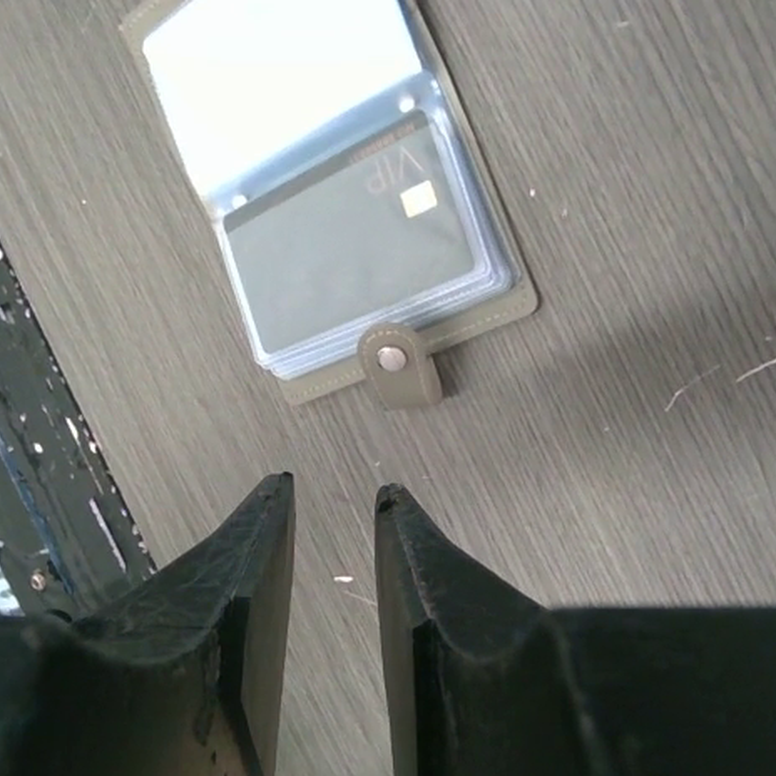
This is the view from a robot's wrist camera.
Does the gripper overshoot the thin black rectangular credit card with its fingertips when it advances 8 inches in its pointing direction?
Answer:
Yep
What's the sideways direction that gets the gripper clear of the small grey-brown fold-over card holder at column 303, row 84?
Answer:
Right
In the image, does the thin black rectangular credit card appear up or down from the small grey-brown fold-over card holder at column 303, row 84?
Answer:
Down
